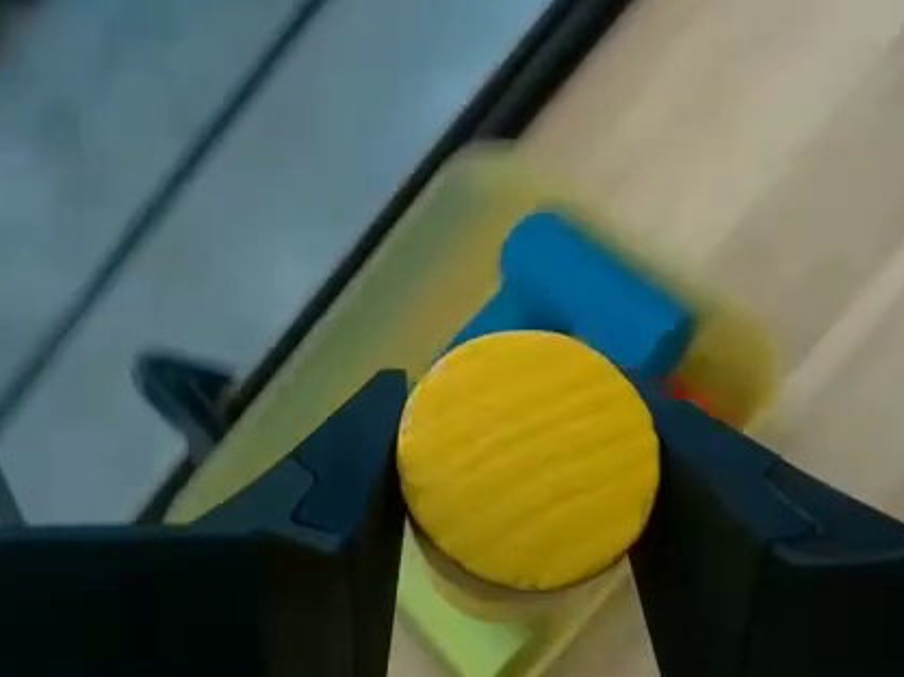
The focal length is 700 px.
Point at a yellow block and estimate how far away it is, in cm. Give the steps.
Position in the image: (525, 439)
Edge pixels: (527, 333), (527, 589)
Apparent size = 589 - 333 = 256 px
Real size ≈ 2.8 cm
Distance = focal length · real size / apparent size = 700 · 2.8 / 256 = 7.7 cm
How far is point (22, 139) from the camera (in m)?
1.928
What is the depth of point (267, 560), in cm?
4.0
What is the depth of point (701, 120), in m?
0.272
